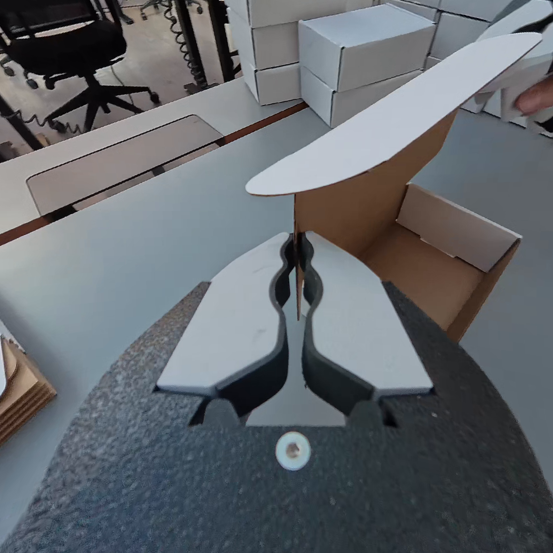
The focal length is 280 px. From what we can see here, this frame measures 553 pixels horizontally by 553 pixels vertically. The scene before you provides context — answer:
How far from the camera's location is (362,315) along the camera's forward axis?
81mm

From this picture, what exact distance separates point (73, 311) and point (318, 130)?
38.3 centimetres

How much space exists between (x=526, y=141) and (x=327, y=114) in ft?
0.931

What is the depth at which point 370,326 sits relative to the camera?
0.253 ft

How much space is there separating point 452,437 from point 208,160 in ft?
1.338

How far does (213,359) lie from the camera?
72 mm

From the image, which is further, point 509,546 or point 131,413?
point 131,413

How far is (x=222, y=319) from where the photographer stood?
82 mm

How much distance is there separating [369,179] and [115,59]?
2060mm

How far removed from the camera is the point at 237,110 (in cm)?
46.0

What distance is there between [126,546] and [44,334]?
0.943 ft

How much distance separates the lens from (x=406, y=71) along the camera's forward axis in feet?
1.232

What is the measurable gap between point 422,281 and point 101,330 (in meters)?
0.294

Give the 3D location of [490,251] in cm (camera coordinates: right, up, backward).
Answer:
(19.2, 2.3, -23.6)

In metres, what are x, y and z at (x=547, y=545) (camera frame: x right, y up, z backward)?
(0.040, -0.040, -0.042)

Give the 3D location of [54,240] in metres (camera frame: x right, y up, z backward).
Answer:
(-0.244, 0.042, -0.327)

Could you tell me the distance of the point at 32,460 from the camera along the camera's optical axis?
0.214 metres

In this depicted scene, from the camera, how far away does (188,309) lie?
8.6cm

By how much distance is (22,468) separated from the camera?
8.38 inches
